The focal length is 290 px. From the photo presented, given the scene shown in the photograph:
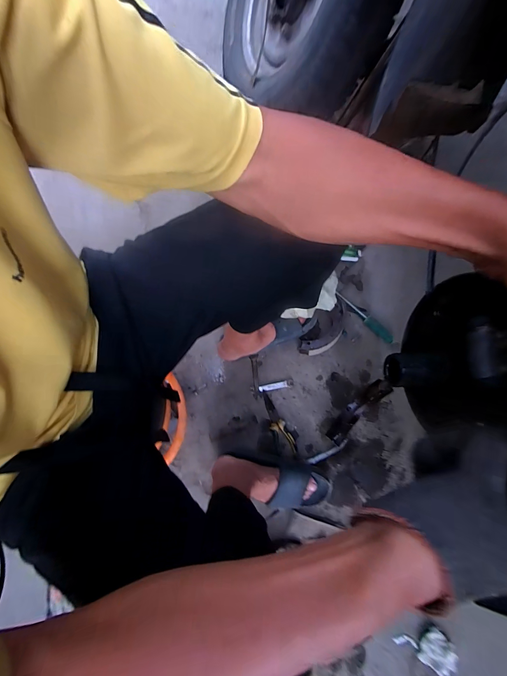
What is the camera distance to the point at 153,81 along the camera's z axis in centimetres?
20.1

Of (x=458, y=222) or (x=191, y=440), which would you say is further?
(x=191, y=440)

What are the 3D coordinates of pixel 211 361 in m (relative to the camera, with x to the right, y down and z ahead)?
(-0.117, 0.073, 0.803)

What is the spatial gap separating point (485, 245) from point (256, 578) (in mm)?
324

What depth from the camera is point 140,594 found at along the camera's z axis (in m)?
0.20

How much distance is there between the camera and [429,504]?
0.17 meters

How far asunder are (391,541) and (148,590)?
0.572ft

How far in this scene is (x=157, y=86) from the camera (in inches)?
8.00

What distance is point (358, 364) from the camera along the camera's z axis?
0.81 meters

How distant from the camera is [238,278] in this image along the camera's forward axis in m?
0.43

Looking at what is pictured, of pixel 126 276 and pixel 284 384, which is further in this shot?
pixel 284 384

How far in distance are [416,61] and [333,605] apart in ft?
1.54

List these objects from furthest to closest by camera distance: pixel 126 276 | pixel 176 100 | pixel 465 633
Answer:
pixel 465 633, pixel 126 276, pixel 176 100

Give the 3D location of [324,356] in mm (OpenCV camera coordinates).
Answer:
(198, 60, 811)

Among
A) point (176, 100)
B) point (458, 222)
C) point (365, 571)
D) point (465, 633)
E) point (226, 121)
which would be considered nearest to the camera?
point (365, 571)

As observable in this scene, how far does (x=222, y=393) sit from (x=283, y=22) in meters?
0.93

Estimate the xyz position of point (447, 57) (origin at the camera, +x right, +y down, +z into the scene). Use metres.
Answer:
(0.195, -0.278, 0.323)

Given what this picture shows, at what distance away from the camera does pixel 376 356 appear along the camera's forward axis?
2.613 feet

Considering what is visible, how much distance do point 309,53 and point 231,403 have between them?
0.84 m

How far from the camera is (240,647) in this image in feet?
0.51

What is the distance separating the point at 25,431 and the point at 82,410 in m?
0.10

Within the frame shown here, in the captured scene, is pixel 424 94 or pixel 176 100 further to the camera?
pixel 424 94

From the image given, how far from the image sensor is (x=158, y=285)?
1.356ft
